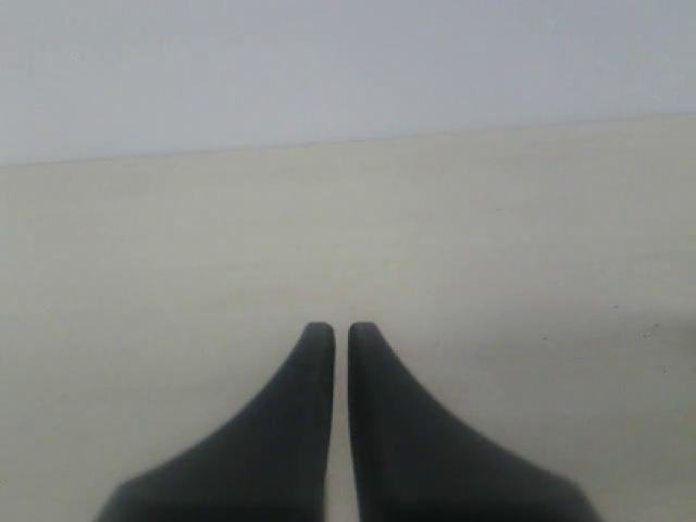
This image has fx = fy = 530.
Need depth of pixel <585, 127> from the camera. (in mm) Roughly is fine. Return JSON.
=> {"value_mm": 647}
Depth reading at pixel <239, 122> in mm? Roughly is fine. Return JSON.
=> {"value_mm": 651}
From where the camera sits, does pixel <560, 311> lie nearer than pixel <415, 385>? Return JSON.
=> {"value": false}
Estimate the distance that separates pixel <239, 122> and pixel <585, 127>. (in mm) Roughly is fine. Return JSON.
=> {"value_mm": 416}
